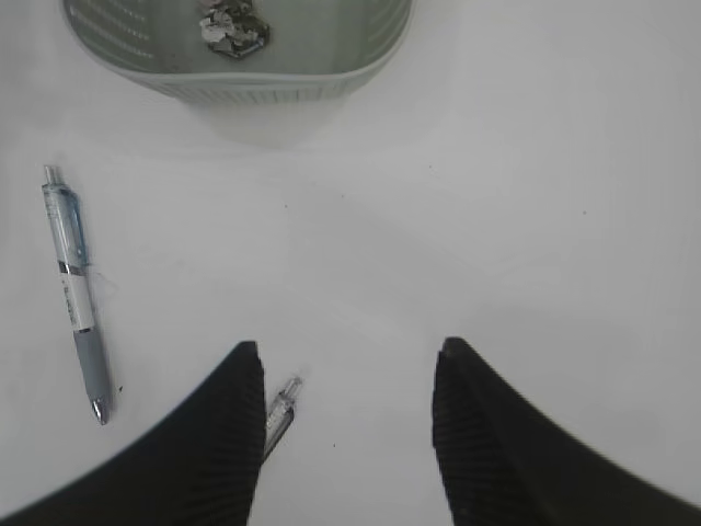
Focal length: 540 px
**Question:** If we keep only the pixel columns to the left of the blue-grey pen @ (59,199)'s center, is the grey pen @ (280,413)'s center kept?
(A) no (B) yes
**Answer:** A

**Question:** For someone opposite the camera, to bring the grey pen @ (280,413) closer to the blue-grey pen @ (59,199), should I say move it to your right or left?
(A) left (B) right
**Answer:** B

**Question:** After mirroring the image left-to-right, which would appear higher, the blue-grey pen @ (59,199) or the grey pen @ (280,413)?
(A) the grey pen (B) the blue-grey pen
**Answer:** B

